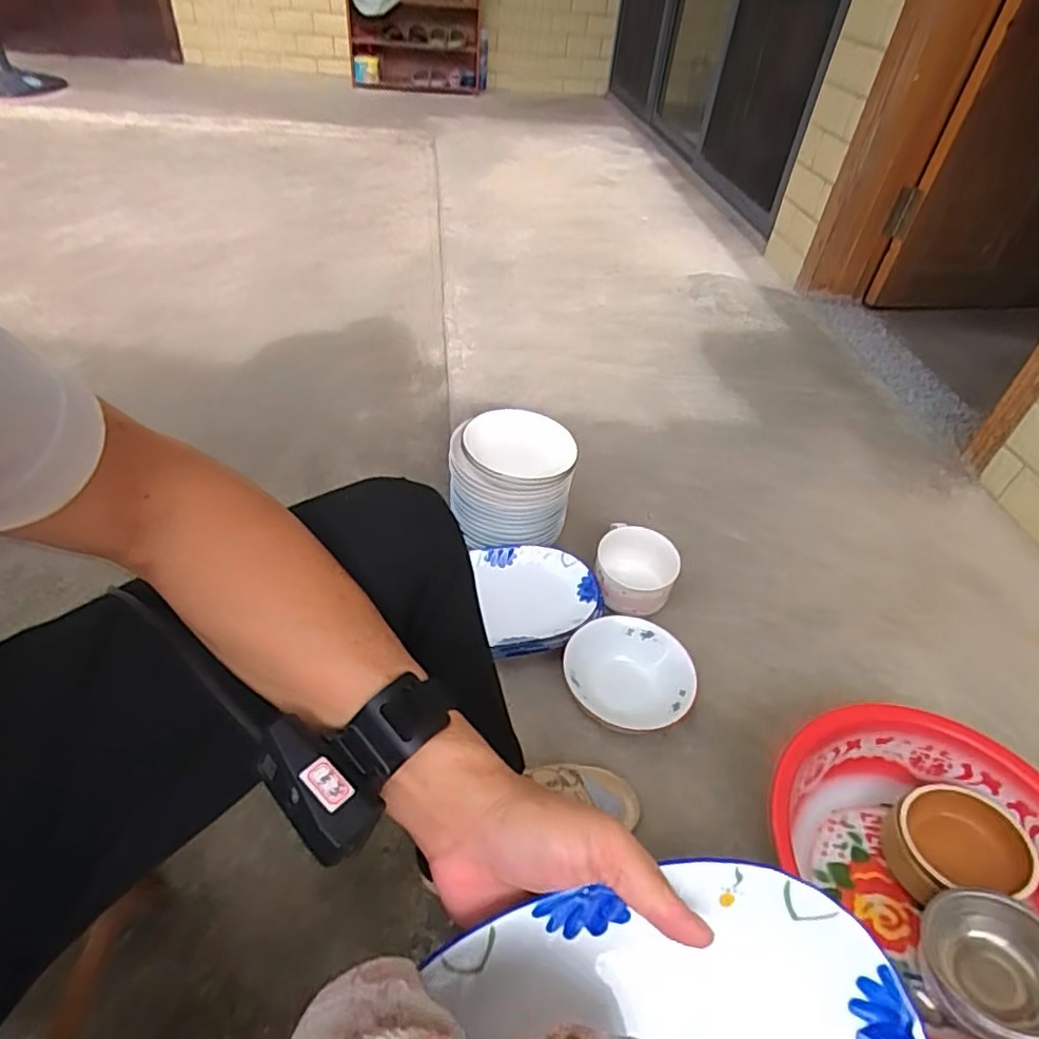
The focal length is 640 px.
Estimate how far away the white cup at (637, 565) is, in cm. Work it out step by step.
Opposite edges: (637, 525), (637, 617)
True size ≈ 14.6 cm
Size in pixels = 617 − 525 = 92 px
Distance from the camera = focal length × true size ÷ size in pixels = 640 × 14.6 ÷ 92 = 101.6 cm
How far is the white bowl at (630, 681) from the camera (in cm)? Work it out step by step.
Opposite edges: (563, 675), (697, 675)
True size ≈ 18.7 cm
Size in pixels = 697 − 563 = 134 px
Distance from the camera = focal length × true size ÷ size in pixels = 640 × 18.7 ÷ 134 = 89.3 cm
